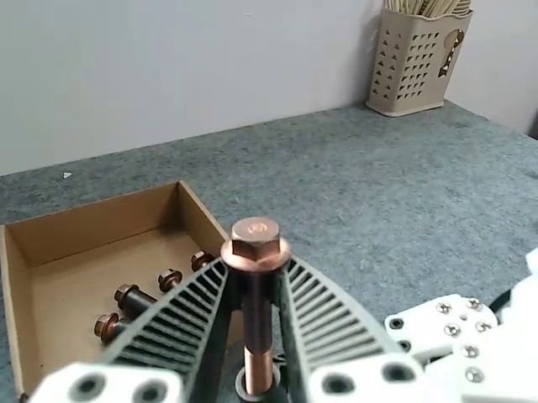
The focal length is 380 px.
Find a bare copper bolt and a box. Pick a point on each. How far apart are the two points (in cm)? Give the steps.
Bare copper bolt: pixel (171, 277), depth ≈ 30.6 cm
Box: pixel (65, 260), depth ≈ 33.0 cm
Gap across the image ≈ 9.7 cm
Depth gap = 33.0 − 30.6 = 2.4 cm
Straight-line distance = √(gap across the image² + depth gap²) = √(9.7² + 2.4²) = 10.0 cm
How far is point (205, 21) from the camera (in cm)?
46.2
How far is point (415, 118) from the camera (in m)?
0.645
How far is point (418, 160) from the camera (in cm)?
52.7
